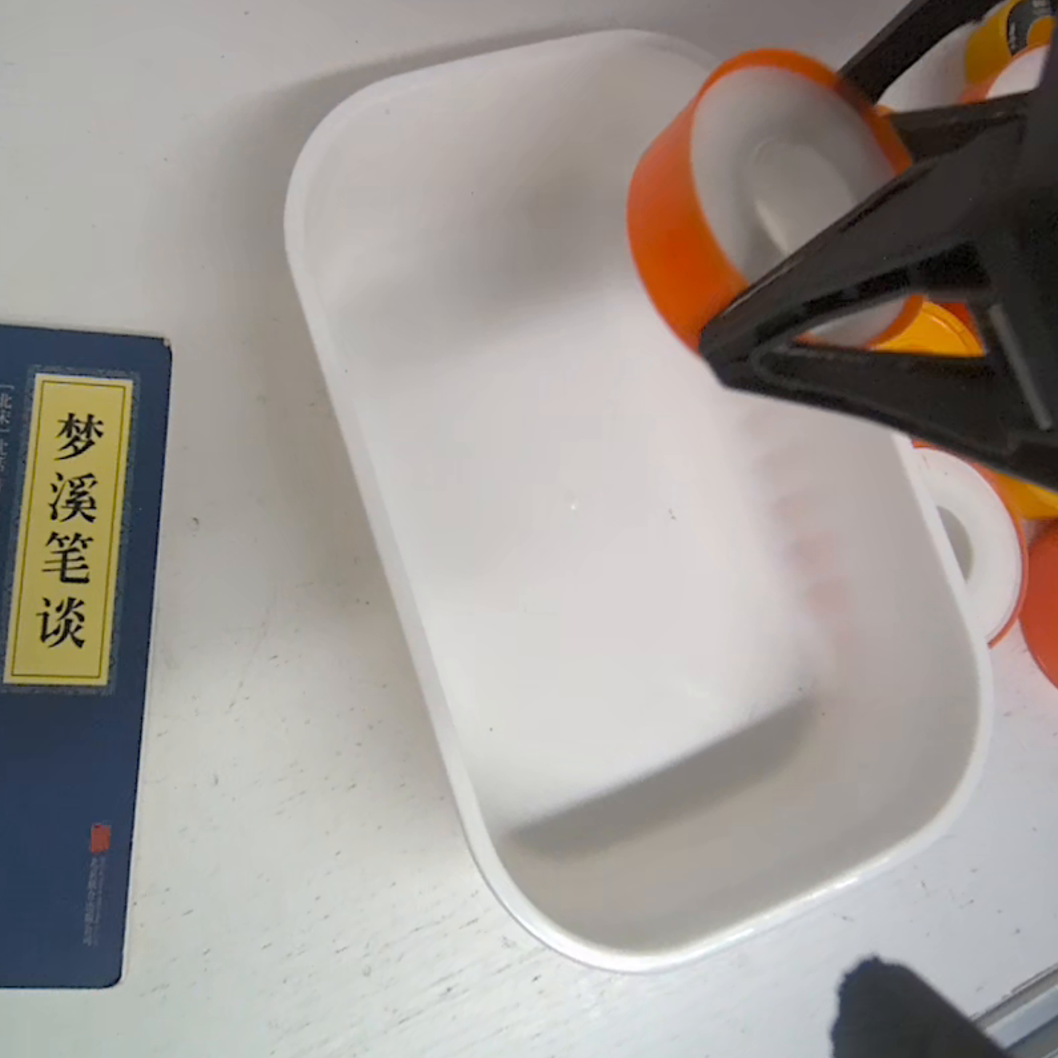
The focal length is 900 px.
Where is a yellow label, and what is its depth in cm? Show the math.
Pixel: (67, 534)
Edges: (56, 686), (81, 376)
Apparent size = √((81 - 56)² + (686 - 376)²) = 311 px
Physical size ≈ 9.1 cm
Depth = focal length × physical size / apparent size = 900 × 9.1 / 311 = 26.3 cm
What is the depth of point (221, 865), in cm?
27.6
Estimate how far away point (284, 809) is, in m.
0.281
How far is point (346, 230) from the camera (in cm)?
29.6
